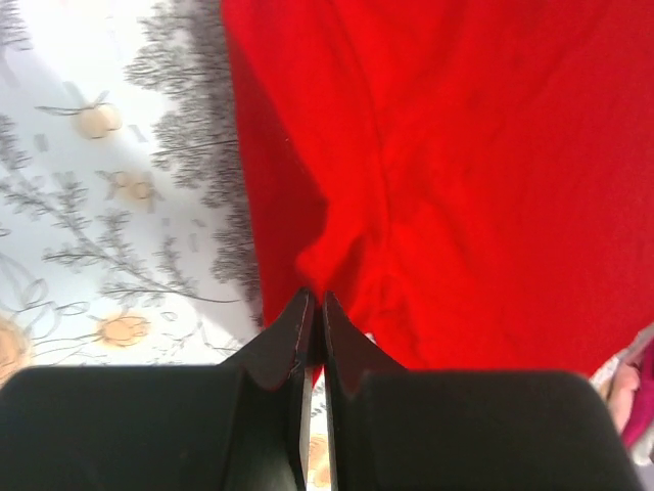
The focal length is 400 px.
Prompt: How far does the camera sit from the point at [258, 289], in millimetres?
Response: 211 mm

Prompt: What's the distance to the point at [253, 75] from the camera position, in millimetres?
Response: 164 mm

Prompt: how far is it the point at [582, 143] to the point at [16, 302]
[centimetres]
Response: 36.9 cm

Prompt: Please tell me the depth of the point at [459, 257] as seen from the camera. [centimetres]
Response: 28.0 cm

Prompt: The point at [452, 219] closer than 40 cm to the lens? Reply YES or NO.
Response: YES

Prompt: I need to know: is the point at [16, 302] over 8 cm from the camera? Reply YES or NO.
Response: YES

